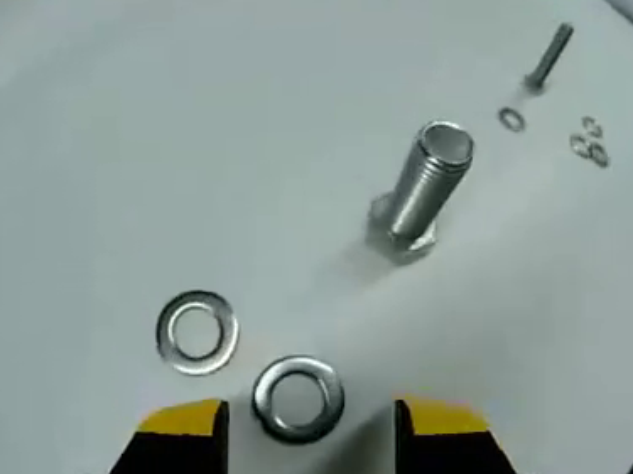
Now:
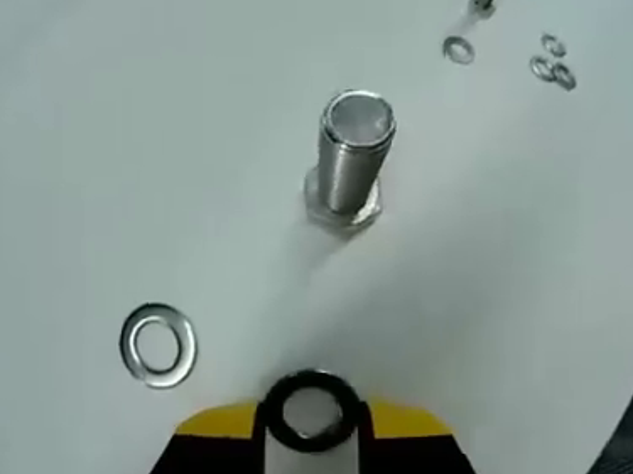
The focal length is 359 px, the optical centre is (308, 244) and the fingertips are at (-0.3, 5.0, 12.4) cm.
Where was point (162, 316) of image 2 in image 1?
[209, 304]
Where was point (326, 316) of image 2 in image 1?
[371, 331]
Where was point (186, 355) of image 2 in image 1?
[226, 345]
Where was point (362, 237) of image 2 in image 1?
[413, 265]
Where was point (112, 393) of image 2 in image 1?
[134, 371]
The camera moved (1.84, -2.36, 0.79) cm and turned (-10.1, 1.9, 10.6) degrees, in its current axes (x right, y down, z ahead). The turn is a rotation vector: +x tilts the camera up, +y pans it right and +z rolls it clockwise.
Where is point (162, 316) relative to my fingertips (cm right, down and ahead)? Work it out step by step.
Same point in image 1: (209, 304)
Lens distortion: small
With the camera's turn undone = (209, 304) rotated by (10.1, -1.9, -10.6) degrees = (205, 259)
Disparity in y = 259 - 316 = -57 px
Pixels from centre = 259 - 244 = 15 px
Depth = (focal length × move down - pixels from centre × move ahead) / disparity = (359 × (-2.36) - 15 × 0.79) / (-57) = (-847.24 - 11.85) / (-57) = -859.09 / (-57) = 15.1 cm
Right of the camera ≈ -6.7 cm
Down from the camera ≈ 3.3 cm
Offset = (right, down, depth) - fingertips = (-6.7, 3.3, 15.1) - (-0.3, 5.0, 12.4) = (-6.4, -1.7, 2.7) cm
Between the fingers? no
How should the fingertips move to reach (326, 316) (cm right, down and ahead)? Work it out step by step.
Same point in image 1: (371, 331)
Lens distortion: small
With the camera's turn undone = (371, 331) rotated by (10.1, -1.9, -10.6) degrees = (366, 255)
Disparity in y = 255 - 316 = -61 px
Pixels from centre = 255 - 244 = 11 px
Depth = (focal length × move down - pixels from centre × move ahead) / disparity = (359 × (-2.36) - 11 × 0.79) / (-61) = (-847.24 - 8.69) / (-61) = -855.93 / (-61) = 14.0 cm
Right of the camera = (x - centre x) × depth / focal length = (326 - 308) × 14.0 / 359 = 0.7 cm
Down from the camera = (y - centre y) × depth / focal length = (316 - 244) × 14.0 / 359 = 2.8 cm
Offset = (right, down, depth) - fingertips = (0.7, 2.8, 14.0) - (-0.3, 5.0, 12.4) = (1.0, -2.2, 1.6) cm
Between the fingers? no
